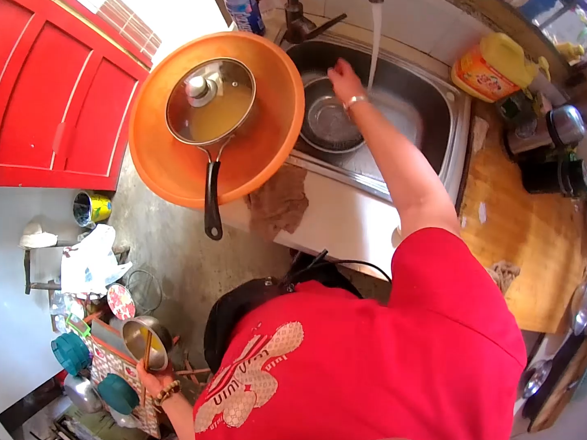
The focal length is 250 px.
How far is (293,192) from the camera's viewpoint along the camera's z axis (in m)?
0.528

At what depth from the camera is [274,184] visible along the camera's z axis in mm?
528

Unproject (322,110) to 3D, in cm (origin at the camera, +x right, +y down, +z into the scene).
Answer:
(8.4, -31.4, 66.8)

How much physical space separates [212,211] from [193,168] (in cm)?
17.3

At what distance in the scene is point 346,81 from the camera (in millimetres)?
417

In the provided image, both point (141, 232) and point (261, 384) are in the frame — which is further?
point (141, 232)

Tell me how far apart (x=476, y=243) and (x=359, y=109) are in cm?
42.7

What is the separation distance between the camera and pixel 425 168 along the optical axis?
33.4 centimetres

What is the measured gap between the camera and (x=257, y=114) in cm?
49.5

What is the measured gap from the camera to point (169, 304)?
1.328 metres

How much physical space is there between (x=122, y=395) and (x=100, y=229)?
0.903 metres

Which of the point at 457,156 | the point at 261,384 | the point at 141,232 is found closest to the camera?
the point at 261,384

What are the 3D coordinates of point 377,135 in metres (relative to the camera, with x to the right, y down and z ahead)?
(0.139, -0.138, 0.379)

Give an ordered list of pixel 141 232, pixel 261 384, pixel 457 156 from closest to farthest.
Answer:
pixel 261 384 < pixel 457 156 < pixel 141 232

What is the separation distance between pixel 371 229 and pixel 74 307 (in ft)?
5.520

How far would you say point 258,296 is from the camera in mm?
413

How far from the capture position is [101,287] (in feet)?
3.484

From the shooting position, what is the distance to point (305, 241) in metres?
0.536

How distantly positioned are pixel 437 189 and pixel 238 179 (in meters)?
0.394

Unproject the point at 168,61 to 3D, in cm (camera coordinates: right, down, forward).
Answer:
(-26.8, -34.6, 41.1)

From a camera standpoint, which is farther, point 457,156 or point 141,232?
point 141,232

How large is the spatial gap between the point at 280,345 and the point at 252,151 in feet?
1.309
